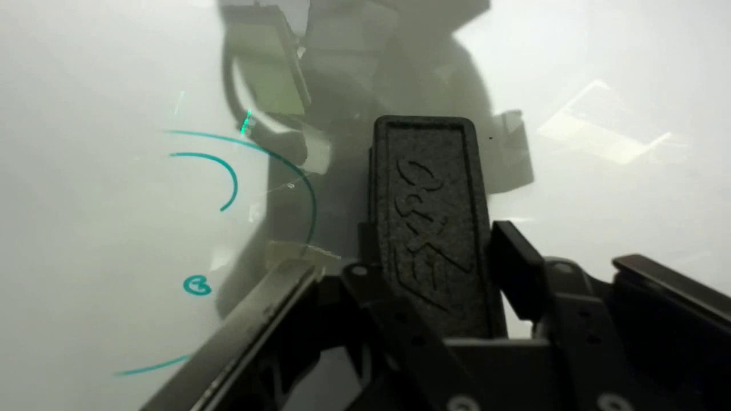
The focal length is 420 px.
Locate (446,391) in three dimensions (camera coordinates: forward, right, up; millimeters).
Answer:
(71, 14, -32)

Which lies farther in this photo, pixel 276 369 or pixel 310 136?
pixel 310 136

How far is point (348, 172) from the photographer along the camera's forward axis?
21.5 cm

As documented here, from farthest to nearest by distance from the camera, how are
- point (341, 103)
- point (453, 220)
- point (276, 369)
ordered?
point (341, 103) > point (453, 220) > point (276, 369)

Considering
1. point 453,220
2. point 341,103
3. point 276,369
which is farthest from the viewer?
point 341,103

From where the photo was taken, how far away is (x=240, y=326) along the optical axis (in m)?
0.10

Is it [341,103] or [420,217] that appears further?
[341,103]

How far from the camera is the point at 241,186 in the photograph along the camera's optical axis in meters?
0.21

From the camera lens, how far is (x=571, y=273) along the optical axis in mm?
122

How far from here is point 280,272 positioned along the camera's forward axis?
119mm

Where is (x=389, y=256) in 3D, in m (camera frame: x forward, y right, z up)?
(0.160, 0.009, -0.019)

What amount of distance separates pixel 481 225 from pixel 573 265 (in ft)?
0.15

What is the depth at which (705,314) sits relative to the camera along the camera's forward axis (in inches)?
3.96

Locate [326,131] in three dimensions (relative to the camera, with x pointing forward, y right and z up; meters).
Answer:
(0.221, -0.021, 0.039)

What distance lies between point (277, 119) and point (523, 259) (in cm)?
14.3

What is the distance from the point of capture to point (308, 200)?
21.1cm

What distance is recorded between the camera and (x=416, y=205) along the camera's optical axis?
0.17m

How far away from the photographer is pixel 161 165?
0.21 m

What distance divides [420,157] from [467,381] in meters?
0.12

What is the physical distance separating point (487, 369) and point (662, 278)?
0.06 meters

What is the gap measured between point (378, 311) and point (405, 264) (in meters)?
0.06

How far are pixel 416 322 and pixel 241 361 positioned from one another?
0.04 m

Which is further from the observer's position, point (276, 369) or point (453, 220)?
point (453, 220)
